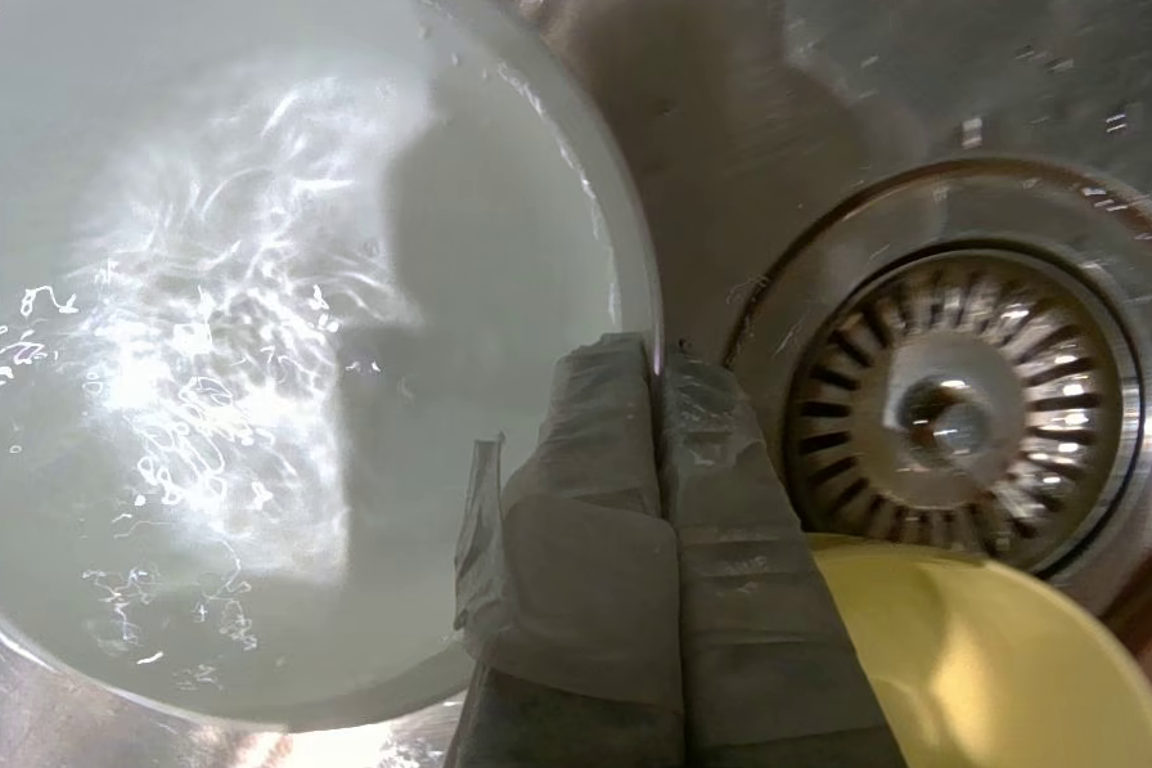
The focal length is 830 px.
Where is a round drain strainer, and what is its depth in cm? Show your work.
Position in the image: (963, 418)
Endpoints: (799, 365), (1138, 428)
Size in the image = sqrt((1138 - 799)^2 + (428 - 365)^2) = 345 px
Physical size ≈ 8.3 cm
Distance = focal length * physical size / size in the image = 830 * 8.3 / 345 = 20.0 cm
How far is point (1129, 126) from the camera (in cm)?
18.1
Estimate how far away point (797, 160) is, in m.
0.18
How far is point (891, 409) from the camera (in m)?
0.20
